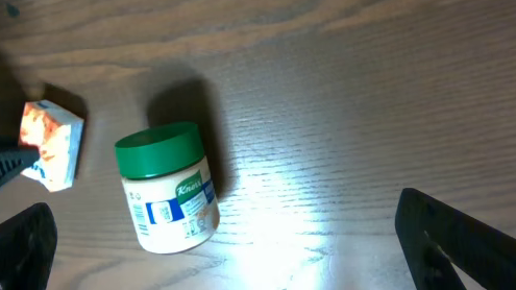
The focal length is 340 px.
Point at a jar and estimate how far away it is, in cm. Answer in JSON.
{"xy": [161, 156], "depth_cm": 23.1}
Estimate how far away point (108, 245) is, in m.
0.338
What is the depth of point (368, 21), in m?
0.234
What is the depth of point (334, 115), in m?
0.252
